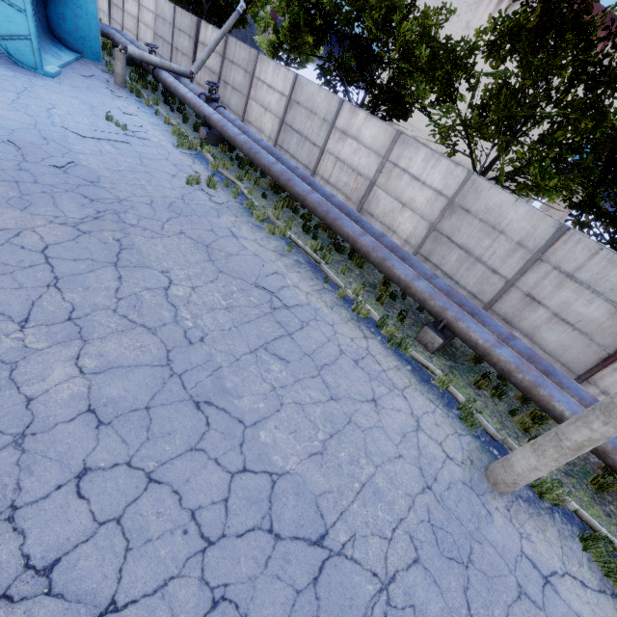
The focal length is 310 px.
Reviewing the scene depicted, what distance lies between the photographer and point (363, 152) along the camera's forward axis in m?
11.5

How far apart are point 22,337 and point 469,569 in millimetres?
6826

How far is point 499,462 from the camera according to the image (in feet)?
17.8

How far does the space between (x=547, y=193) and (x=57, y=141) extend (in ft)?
46.9

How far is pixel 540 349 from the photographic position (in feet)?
28.7

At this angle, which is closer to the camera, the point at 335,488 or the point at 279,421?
the point at 335,488

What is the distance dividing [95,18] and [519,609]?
81.5ft

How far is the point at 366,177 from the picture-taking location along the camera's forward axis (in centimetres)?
1156

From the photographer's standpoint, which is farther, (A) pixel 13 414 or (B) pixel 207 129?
(B) pixel 207 129

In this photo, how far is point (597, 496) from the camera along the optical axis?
6332mm

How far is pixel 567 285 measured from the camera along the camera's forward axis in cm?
803

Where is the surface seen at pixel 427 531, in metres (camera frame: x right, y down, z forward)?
(1.69, 3.17, 4.38)

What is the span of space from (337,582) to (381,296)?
21.2 ft

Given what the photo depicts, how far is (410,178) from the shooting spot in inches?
412

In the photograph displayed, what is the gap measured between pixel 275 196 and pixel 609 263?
10164mm

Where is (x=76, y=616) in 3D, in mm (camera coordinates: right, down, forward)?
(-1942, 2580, 2584)

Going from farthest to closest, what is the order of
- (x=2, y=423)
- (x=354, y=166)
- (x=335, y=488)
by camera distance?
(x=354, y=166) > (x=335, y=488) > (x=2, y=423)

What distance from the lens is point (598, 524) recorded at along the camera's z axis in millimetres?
5562

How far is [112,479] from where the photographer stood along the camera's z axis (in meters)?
3.40

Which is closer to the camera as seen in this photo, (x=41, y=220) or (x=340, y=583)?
(x=340, y=583)

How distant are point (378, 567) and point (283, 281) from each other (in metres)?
5.62

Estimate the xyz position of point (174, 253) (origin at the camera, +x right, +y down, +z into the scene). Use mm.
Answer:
(-2973, -1226, 6820)

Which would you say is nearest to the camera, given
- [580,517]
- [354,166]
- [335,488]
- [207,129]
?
[335,488]
